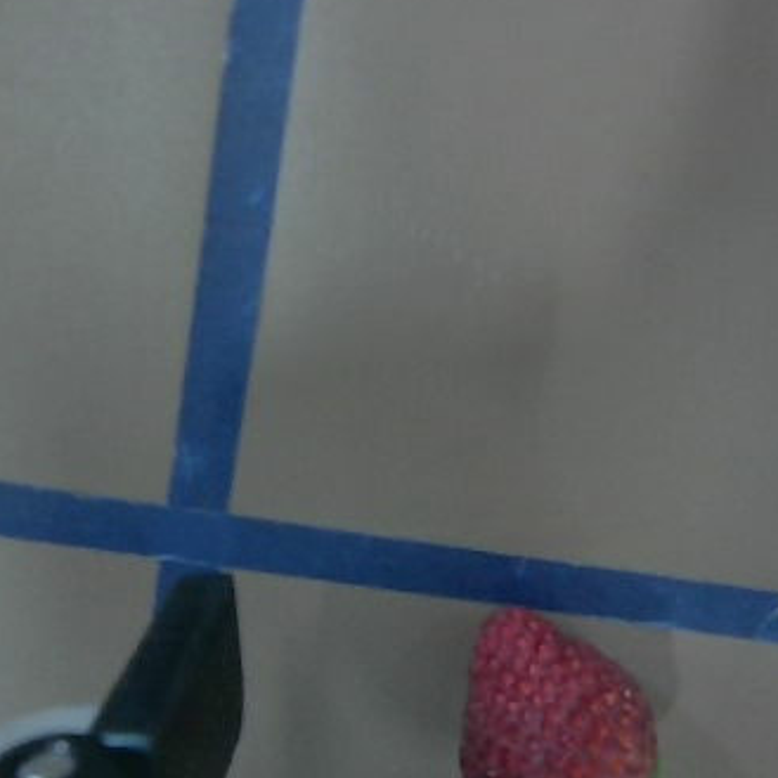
Prompt: To have my jaws aim straight at the strawberry at (559, 731), which way in my camera view: up or down?
Response: down

